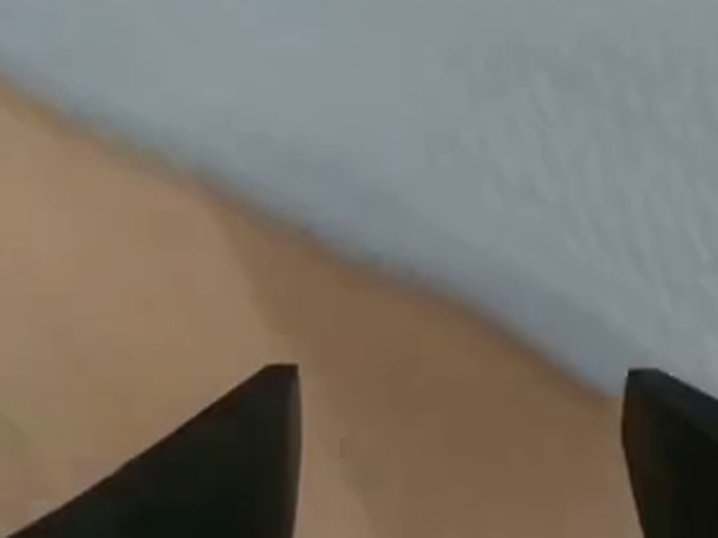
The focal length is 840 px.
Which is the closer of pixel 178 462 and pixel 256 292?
pixel 178 462

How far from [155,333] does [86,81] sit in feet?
0.149

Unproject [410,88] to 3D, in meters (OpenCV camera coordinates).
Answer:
(0.009, -0.032, 0.148)

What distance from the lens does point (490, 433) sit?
14.6cm

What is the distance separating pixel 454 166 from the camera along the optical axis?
14.8 centimetres

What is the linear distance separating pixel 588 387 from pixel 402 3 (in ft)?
0.248

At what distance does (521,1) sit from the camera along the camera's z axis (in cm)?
14.8

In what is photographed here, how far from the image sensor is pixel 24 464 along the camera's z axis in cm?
14.7

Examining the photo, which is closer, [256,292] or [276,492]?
[276,492]

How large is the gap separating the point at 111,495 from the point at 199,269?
0.265 feet

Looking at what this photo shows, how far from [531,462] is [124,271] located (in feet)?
0.257

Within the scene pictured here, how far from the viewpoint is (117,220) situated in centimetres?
14.7

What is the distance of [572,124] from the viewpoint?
0.485 ft

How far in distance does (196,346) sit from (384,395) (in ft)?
0.110

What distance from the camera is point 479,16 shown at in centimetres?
14.8

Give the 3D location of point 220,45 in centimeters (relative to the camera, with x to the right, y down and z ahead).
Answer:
(-2.4, -3.9, 14.8)

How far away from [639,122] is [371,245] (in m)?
0.053

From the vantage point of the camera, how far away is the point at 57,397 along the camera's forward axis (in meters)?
0.147

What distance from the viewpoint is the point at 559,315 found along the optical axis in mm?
147

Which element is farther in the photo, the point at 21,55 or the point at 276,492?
the point at 21,55

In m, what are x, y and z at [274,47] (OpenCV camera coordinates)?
(-0.015, -0.039, 0.148)
